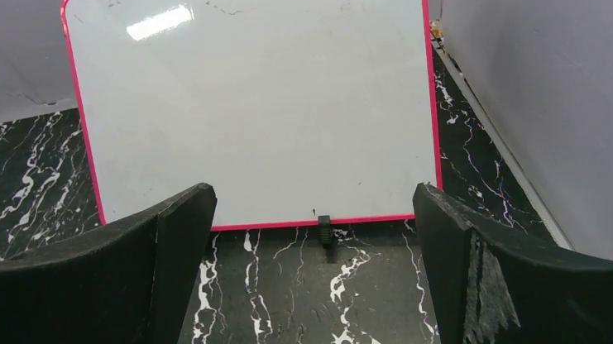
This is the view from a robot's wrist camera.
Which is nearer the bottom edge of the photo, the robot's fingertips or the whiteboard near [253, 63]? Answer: The robot's fingertips are nearer the bottom of the photo than the whiteboard near [253, 63].
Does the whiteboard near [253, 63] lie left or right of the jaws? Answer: Left!
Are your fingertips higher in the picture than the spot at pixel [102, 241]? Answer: Yes.
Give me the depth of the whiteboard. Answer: I'd estimate 389 mm.
